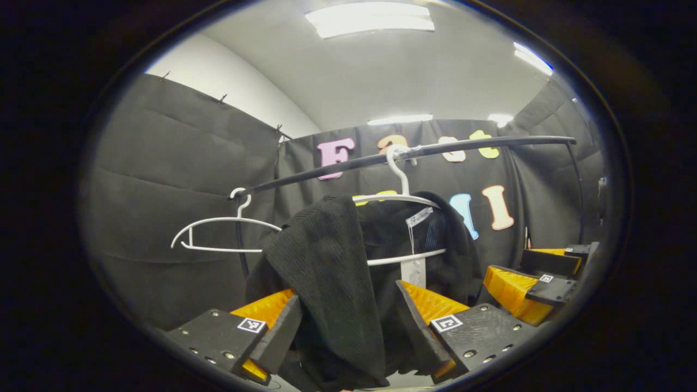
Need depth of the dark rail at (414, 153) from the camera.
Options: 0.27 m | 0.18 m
0.27 m

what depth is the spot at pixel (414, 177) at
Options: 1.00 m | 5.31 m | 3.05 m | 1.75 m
1.00 m

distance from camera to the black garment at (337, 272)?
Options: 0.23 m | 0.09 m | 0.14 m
0.14 m

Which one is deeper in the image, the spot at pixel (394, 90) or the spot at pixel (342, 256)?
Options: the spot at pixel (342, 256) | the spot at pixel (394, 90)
the spot at pixel (394, 90)

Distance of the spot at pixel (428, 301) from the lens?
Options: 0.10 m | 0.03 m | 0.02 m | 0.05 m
0.10 m

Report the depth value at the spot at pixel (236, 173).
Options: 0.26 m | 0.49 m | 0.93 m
0.93 m

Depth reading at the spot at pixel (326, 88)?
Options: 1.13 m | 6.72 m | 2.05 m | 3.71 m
2.05 m

